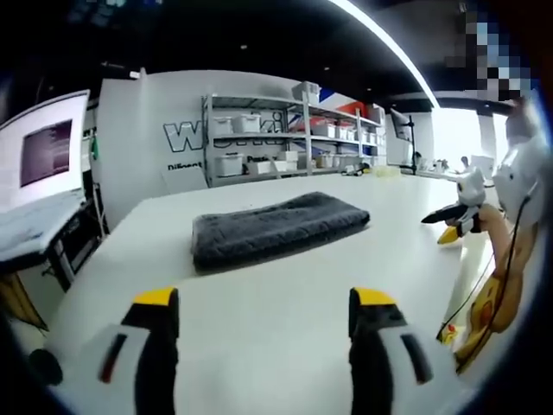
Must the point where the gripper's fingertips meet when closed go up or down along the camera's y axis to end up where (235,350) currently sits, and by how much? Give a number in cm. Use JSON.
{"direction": "down", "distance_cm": 8.0}

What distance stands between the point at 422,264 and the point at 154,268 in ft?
1.469

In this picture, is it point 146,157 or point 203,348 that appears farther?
point 146,157

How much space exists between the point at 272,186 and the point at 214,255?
82.1 centimetres

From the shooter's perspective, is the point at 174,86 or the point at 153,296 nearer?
the point at 153,296

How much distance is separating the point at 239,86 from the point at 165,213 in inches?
125.53

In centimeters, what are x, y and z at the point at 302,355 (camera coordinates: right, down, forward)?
(2.6, 12.9, 11.7)

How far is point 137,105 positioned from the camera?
192.5 cm

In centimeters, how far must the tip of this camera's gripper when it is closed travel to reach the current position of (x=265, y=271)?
13.9

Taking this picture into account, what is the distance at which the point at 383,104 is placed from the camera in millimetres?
4457

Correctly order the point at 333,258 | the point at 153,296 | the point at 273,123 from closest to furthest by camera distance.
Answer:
the point at 153,296, the point at 333,258, the point at 273,123

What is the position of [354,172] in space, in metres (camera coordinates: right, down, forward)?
(0.713, -0.302, 1.445)

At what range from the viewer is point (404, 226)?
0.359 meters

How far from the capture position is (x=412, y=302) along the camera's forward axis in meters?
0.145

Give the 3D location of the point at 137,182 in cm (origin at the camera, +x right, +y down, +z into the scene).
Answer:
(-202.5, -36.7, 216.3)

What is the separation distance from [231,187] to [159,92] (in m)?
2.544

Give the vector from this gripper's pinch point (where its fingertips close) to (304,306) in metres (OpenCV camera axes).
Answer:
(0.038, 0.061, 0.055)

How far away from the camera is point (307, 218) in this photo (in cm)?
36.0

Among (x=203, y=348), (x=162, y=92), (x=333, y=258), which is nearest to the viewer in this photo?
(x=203, y=348)

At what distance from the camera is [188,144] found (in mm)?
2529

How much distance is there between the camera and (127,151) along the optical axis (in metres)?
1.995

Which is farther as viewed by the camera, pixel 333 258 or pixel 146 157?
pixel 146 157

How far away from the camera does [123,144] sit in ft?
6.328

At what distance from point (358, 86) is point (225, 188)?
4.969 m

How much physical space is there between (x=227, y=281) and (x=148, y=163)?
110.31 inches

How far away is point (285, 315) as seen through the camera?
170 mm

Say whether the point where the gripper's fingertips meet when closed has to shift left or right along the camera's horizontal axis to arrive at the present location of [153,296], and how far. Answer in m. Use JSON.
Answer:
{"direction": "left", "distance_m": 0.069}
